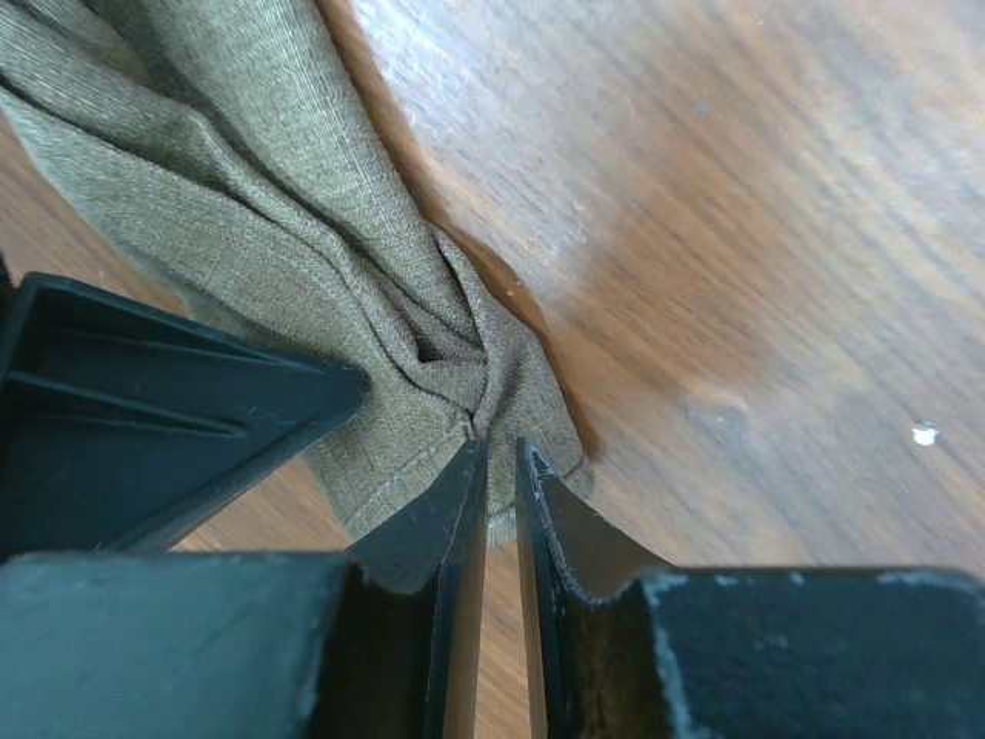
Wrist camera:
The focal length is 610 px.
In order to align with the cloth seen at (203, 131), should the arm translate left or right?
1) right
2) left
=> 2
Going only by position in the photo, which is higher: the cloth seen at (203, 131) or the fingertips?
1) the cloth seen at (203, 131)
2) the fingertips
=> 1
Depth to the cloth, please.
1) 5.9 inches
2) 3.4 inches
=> 1
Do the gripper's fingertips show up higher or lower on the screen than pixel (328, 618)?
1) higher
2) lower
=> 1
